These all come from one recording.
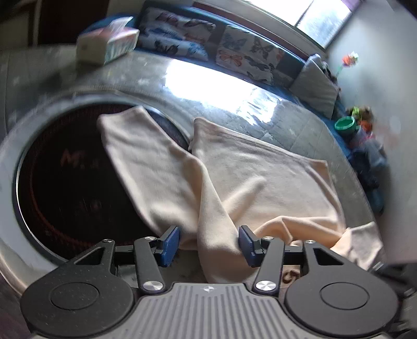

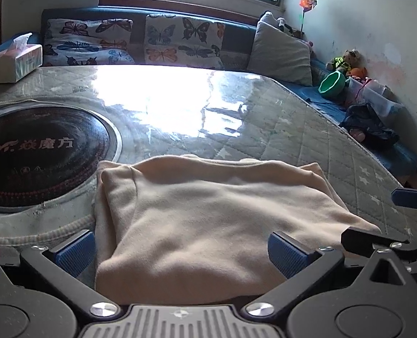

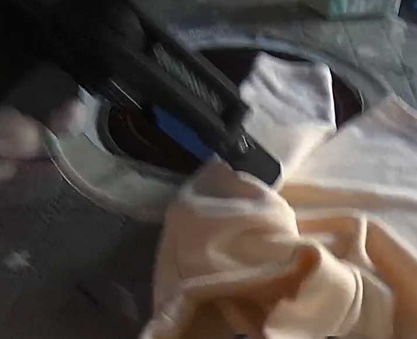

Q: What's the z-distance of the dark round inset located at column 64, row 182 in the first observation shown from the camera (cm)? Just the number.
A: 16
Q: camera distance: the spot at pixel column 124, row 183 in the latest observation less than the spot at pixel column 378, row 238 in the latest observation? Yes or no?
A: No.
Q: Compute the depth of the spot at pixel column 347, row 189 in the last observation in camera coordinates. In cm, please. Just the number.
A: 27
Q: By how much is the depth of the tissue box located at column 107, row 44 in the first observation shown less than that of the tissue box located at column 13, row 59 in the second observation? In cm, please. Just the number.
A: 13
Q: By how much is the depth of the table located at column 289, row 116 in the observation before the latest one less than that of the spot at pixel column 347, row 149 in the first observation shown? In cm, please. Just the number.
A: 90
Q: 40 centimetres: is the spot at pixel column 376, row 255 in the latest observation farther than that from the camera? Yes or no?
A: No.
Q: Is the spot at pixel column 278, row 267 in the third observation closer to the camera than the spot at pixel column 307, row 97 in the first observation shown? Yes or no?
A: Yes.
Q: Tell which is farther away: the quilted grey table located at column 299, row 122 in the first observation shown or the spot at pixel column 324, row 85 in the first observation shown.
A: spot at pixel column 324, row 85 in the first observation shown
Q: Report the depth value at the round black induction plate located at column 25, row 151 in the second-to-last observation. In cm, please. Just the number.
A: 28
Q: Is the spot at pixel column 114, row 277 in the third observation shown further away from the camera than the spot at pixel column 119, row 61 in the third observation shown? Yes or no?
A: Yes.
